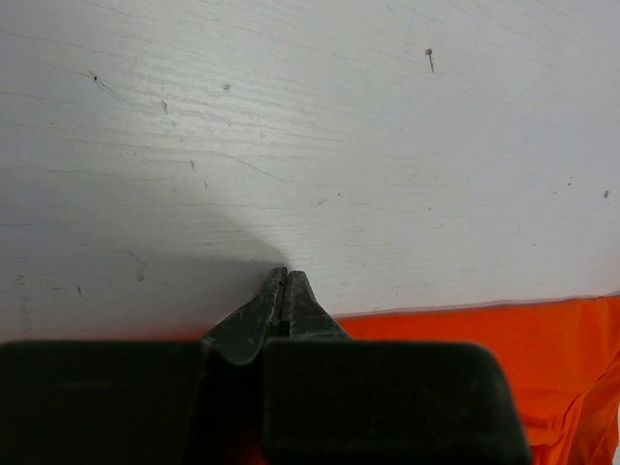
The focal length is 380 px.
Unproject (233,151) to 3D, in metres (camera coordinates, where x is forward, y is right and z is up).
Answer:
(0.127, -0.023, 0.028)

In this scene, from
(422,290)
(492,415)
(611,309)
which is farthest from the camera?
(611,309)

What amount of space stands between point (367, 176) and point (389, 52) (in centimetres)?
4.8

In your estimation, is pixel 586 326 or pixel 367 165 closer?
pixel 367 165

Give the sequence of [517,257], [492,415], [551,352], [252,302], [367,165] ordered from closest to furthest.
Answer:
[492,415]
[252,302]
[367,165]
[517,257]
[551,352]

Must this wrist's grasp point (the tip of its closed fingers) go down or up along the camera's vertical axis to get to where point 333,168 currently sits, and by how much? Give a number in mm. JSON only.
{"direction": "up", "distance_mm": 43}

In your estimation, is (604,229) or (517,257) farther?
(604,229)

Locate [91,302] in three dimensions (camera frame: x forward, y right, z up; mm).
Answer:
(119, -67, -21)

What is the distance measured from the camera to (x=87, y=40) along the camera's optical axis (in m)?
0.099

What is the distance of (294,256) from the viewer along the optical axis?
0.152 m

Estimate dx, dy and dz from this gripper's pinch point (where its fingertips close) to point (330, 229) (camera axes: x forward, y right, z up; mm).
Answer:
(8, 17, 20)

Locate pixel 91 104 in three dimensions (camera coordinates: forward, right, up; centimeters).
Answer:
(10.4, -5.8, 3.6)

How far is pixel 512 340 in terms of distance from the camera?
0.259 meters

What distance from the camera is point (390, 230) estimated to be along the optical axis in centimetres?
17.4

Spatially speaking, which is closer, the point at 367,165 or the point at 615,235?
the point at 367,165

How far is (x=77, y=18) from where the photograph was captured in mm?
97

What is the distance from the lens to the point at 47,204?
0.346ft

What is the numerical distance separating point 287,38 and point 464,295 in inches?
6.65

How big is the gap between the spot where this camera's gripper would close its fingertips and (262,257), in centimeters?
1.4

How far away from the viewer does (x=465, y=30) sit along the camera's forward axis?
0.162 m

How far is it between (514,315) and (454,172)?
126 millimetres

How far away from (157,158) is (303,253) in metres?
0.066

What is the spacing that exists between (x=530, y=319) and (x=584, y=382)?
113 millimetres

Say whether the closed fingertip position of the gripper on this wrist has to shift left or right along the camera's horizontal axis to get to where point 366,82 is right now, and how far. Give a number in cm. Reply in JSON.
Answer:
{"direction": "right", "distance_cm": 3.0}

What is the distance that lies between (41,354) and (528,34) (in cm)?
22.6

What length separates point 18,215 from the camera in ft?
0.337

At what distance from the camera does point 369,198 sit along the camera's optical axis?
6.39 inches
